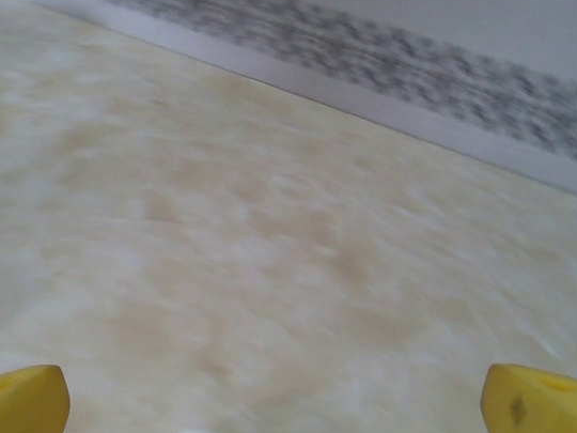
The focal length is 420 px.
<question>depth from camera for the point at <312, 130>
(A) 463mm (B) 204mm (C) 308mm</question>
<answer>(A) 463mm</answer>
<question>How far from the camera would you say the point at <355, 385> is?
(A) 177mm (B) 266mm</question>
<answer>(B) 266mm</answer>
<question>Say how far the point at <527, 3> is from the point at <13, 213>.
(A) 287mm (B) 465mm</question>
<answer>(B) 465mm</answer>
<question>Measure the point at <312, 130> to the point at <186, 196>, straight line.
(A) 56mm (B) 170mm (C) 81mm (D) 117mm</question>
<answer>(B) 170mm</answer>
